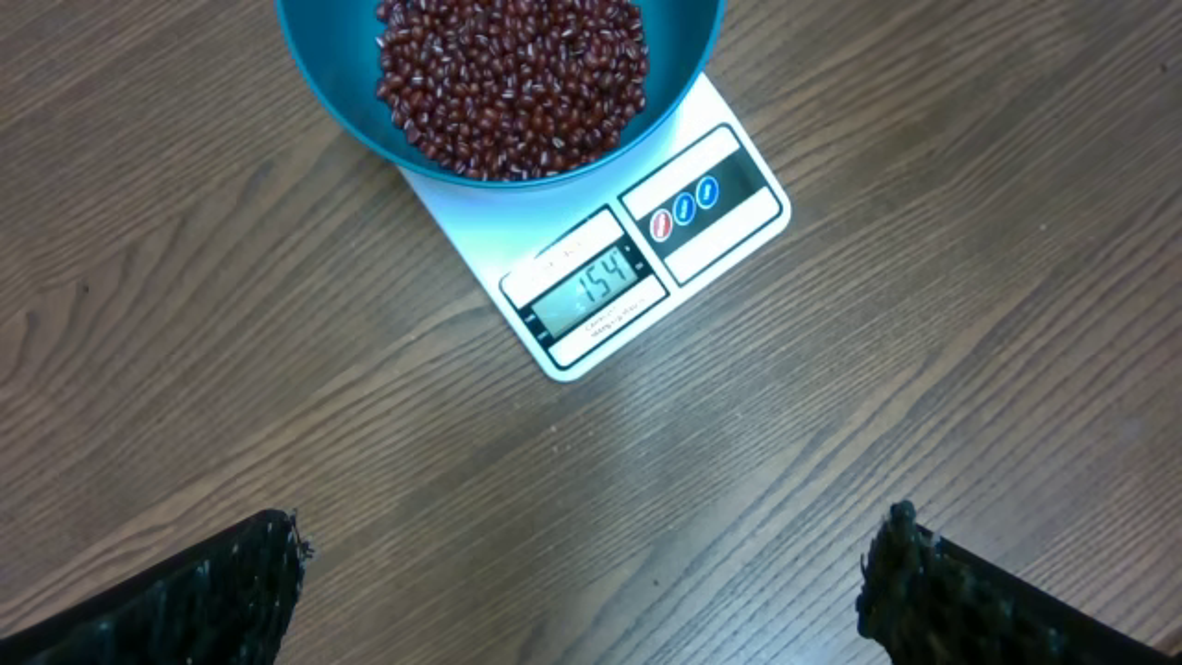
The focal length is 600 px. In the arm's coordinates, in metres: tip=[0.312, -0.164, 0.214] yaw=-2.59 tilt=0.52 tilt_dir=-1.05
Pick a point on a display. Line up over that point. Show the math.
Display: at (577, 298)
Where the gripper would land: (583, 425)
Gap right in the picture ≈ -0.005 m
Gap up in the picture ≈ 0.065 m
Picture right, in the arm's axes = (cos(yaw), sin(yaw)) = (cos(-2.59), sin(-2.59)) = (-0.852, -0.524)
Picture up, in the arm's axes = (-sin(yaw), cos(yaw)) = (0.524, -0.852)
Move = gap right · picture right + gap up · picture up = -0.005 · (-0.852, -0.524) + 0.065 · (0.524, -0.852) = (0.038, -0.053) m
New position = tip + move = (0.312, -0.164) + (0.038, -0.053) = (0.350, -0.217) m
Length of the move = √(0.038² + (-0.053)²) = 0.065 m
Lined up to begin with (within 0.02 m)? 0.065 ≥ 0.02, so no
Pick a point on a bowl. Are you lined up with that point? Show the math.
Bowl: at (335, 28)
Where the gripper would land: (583, 425)
Gap right in the picture ≈ -0.107 m
Gap up in the picture ≈ 0.172 m
Picture right, in the arm's axes = (cos(yaw), sin(yaw)) = (cos(-2.59), sin(-2.59)) = (-0.852, -0.524)
Picture up, in the arm's axes = (-sin(yaw), cos(yaw)) = (0.524, -0.852)
Move = gap right · picture right + gap up · picture up = -0.107 · (-0.852, -0.524) + 0.172 · (0.524, -0.852) = (0.181, -0.090) m
New position = tip + move = (0.312, -0.164) + (0.181, -0.090) = (0.493, -0.254) m
Length of the move = √(0.181² + (-0.090)²) = 0.202 m
Lined up (within 0.02 m)? 0.202 ≥ 0.02, so no
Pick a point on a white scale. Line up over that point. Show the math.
White scale: at (593, 250)
Where the gripper would land: (583, 425)
Gap right in the picture ≈ 0.004 m
Gap up in the picture ≈ 0.088 m
Picture right, in the arm's axes = (cos(yaw), sin(yaw)) = (cos(-2.59), sin(-2.59)) = (-0.852, -0.524)
Picture up, in the arm's axes = (-sin(yaw), cos(yaw)) = (0.524, -0.852)
Move = gap right · picture right + gap up · picture up = 0.004 · (-0.852, -0.524) + 0.088 · (0.524, -0.852) = (0.043, -0.077) m
New position = tip + move = (0.312, -0.164) + (0.043, -0.077) = (0.355, -0.241) m
Length of the move = √(0.043² + (-0.077)²) = 0.088 m
Lined up to begin with (within 0.02 m)? 0.088 ≥ 0.02, so no
